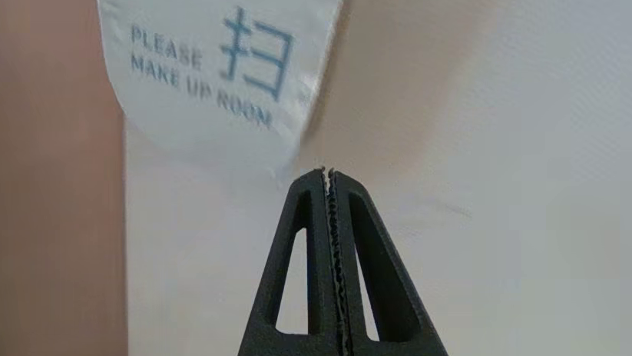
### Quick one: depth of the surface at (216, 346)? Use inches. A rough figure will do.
14 in

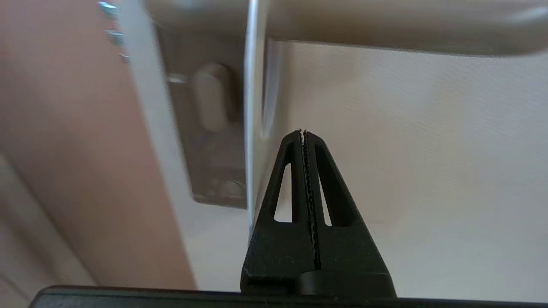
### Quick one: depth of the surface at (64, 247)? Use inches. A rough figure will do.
20 in

